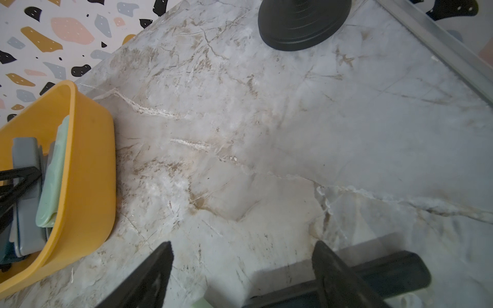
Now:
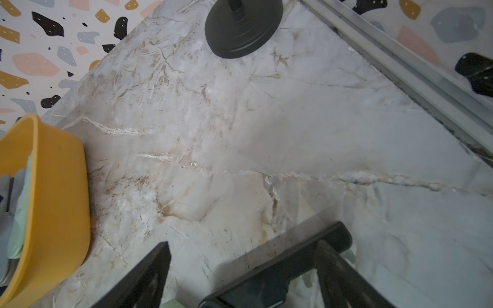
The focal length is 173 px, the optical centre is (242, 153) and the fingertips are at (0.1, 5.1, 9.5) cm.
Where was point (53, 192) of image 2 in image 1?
[85, 165]
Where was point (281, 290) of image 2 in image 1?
out of view
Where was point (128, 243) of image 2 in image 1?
[154, 229]
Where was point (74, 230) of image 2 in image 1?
[102, 207]
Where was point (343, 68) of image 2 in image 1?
[422, 78]
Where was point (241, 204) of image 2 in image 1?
[286, 211]
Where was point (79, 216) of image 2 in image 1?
[106, 193]
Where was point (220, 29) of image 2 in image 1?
[276, 17]
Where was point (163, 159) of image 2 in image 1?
[199, 148]
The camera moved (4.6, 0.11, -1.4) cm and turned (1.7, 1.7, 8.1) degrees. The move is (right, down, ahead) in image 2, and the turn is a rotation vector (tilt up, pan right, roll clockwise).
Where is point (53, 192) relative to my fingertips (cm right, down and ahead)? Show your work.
Match in image 1: (85, 165)
Lens distortion: small
With the camera's turn undone = (85, 165) rotated by (-1.7, -1.7, -8.1) degrees = (78, 194)
Disparity in x = 78 − 53 = 25 px
Pixels from centre = 78 − 242 = -164 px
Depth = (focal length × move right − pixels from centre × move ahead) ÷ disparity = (173 × 4.6 − (-164) × (-1.4)) ÷ 25 = (795.8 − 229.6) ÷ 25 = 566.2 ÷ 25 = 22.6 cm
Right of the camera ≈ -24.9 cm
Down from the camera ≈ 4.8 cm
From the fingertips = (right, down, depth) − fingertips = (-24.9, 4.8, 22.6) − (0.1, 5.1, 9.5) = (-25.0, -0.3, 13.1) cm
Between the fingers? no
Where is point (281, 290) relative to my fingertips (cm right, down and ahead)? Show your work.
Match in image 1: out of view, so can't triangulate
Depth ≈ 13.0 cm
Right of the camera ≈ 2.9 cm
Down from the camera ≈ 9.7 cm
From the fingertips = (right, down, depth) − fingertips = (2.9, 9.7, 13.0) − (0.1, 5.1, 9.5) = (2.8, 4.6, 3.5) cm
Between the fingers? no
